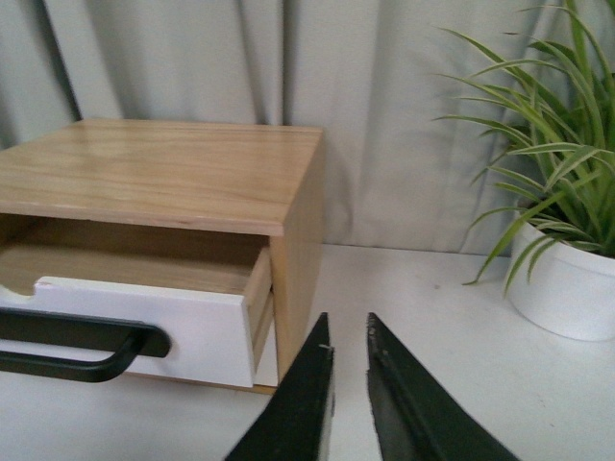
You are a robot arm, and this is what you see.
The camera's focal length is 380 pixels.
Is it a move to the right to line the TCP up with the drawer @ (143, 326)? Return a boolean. false
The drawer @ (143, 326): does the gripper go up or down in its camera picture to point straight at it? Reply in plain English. Down from the camera's view.
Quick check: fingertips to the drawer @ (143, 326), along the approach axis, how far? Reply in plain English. Around 4.3 inches to go.
